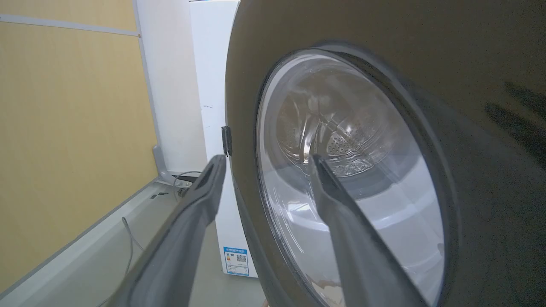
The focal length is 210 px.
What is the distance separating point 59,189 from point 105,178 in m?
0.162

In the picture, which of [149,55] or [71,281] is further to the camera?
[149,55]

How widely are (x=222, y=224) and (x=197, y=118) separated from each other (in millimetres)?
635

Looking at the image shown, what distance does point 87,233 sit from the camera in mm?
764

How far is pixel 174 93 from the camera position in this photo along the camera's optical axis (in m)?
0.998

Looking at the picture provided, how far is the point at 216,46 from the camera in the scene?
39.2 centimetres

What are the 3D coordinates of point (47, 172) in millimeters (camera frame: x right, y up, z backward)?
(-702, -74, -621)

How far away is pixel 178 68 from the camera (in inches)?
37.40

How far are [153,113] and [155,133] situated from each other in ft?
0.340

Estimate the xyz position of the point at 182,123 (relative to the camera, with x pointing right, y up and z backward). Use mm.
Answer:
(-445, 126, -1052)

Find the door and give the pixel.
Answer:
[490,85]

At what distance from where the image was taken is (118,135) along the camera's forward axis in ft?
2.828

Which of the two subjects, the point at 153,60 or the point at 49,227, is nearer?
the point at 49,227

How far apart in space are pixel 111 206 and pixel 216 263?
1.729 ft

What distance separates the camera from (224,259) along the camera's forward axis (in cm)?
60.2

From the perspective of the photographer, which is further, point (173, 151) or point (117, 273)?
point (173, 151)

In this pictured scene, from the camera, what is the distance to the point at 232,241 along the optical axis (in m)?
0.568

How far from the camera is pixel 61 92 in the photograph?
2.098 ft

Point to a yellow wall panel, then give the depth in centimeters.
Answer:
[64,128], 66.1 centimeters
